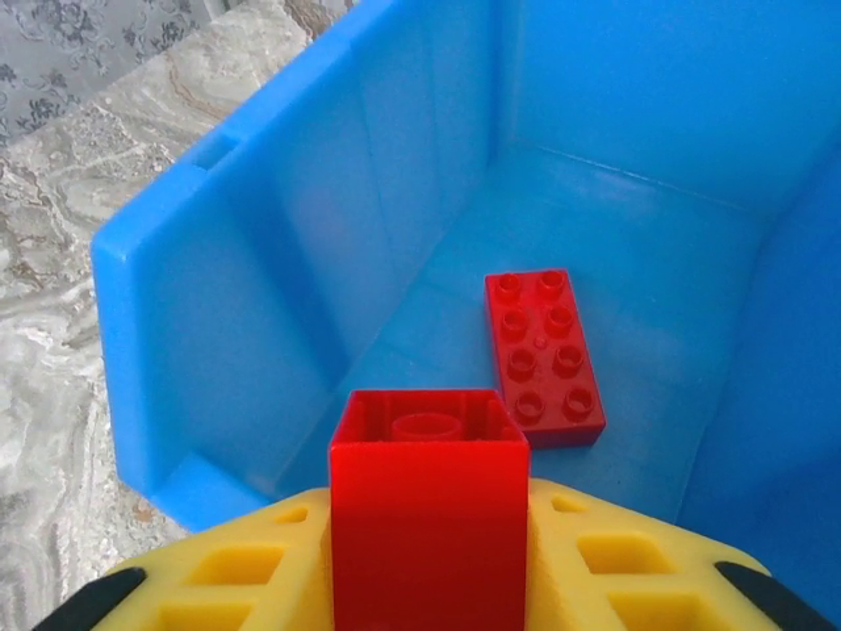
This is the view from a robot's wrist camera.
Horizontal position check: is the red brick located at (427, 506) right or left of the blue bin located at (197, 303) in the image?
right

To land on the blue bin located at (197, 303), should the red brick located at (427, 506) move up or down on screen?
up

